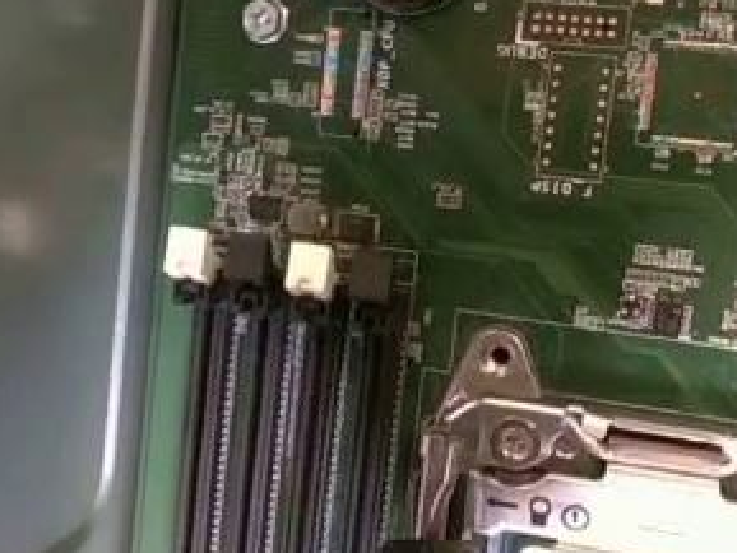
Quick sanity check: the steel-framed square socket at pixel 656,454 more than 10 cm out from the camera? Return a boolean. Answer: True
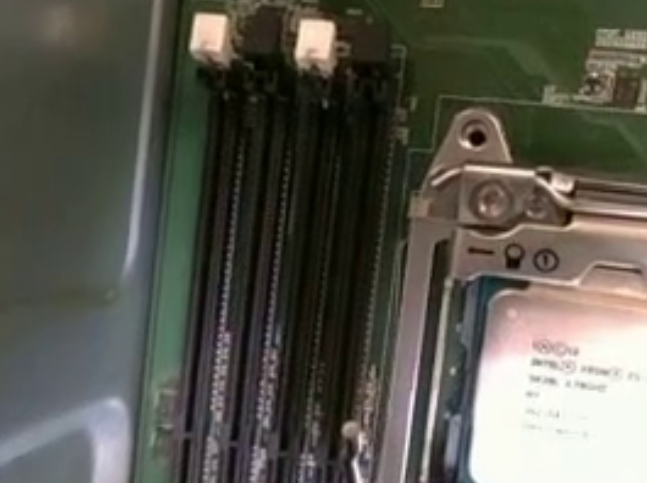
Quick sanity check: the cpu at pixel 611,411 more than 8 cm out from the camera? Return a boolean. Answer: True
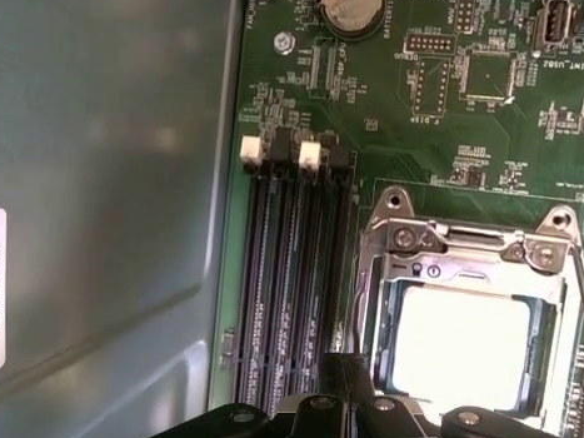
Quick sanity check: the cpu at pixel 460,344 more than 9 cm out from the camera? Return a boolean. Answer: True
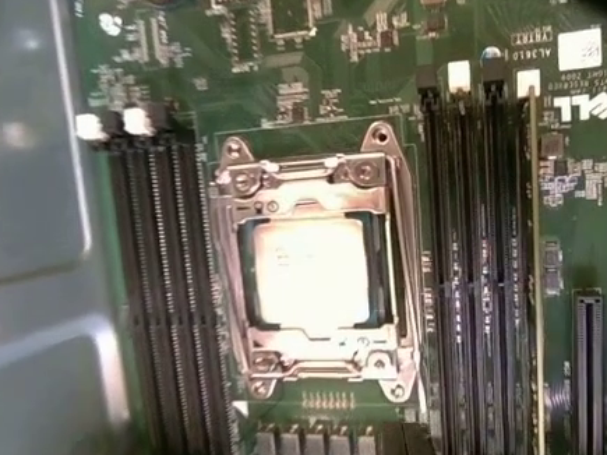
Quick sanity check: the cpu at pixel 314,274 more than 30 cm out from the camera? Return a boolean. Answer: False
